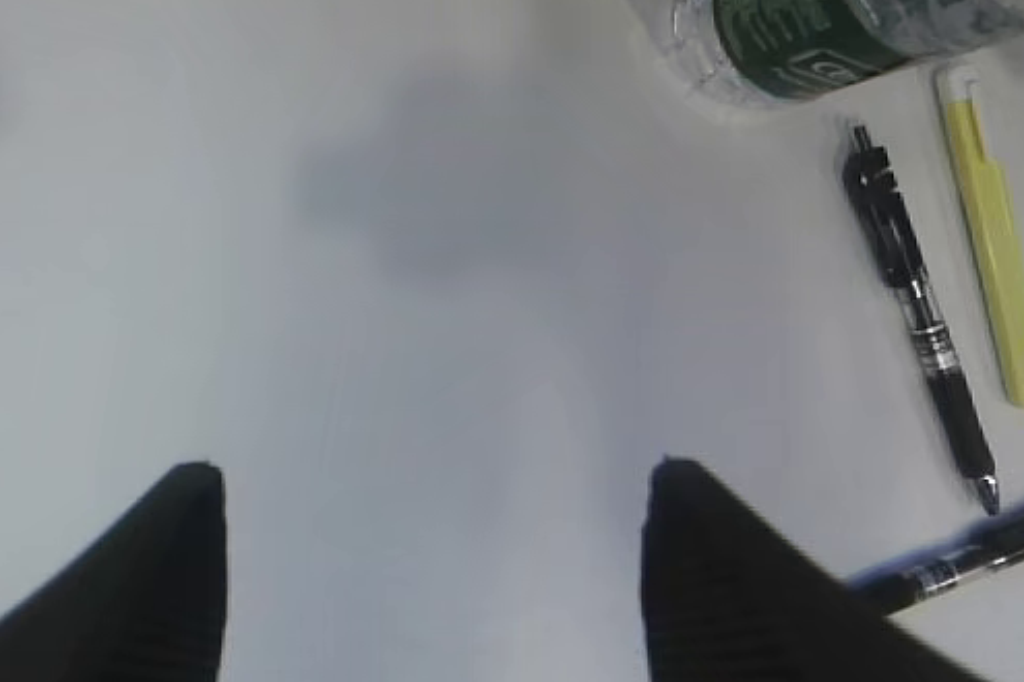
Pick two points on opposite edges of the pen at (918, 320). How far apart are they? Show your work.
True size ~ 14.5 cm
Endpoints: (850, 125), (985, 509)
Apparent size = sqrt((985 - 850)**2 + (509 - 125)**2) = 407 px
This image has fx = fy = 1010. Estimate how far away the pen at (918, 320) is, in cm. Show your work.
Distance from the camera = focal length * true size / apparent size = 1010 * 14.5 / 407 = 36.0 cm
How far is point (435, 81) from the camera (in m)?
0.32
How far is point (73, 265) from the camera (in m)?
0.28
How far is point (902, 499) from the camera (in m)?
0.36
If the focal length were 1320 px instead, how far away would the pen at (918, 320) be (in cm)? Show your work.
Distance from the camera = focal length * true size / apparent size = 1320 * 14.5 / 407 = 47.0 cm
